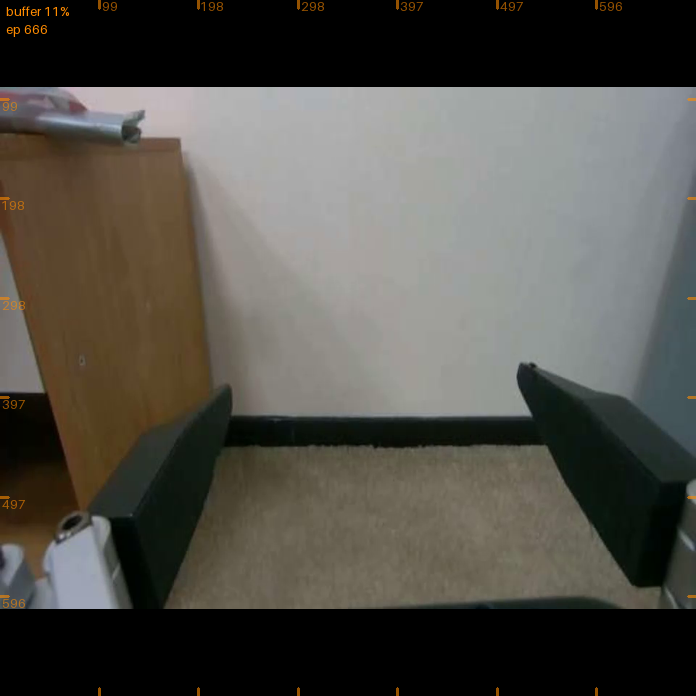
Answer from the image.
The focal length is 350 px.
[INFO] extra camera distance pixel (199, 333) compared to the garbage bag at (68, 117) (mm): 329
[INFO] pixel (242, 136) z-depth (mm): 563
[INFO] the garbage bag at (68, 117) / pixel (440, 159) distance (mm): 483
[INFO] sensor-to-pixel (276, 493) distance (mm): 642
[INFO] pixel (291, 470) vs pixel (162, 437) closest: pixel (162, 437)
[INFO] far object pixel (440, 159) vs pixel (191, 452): pixel (440, 159)
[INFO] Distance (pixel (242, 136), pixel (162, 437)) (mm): 555
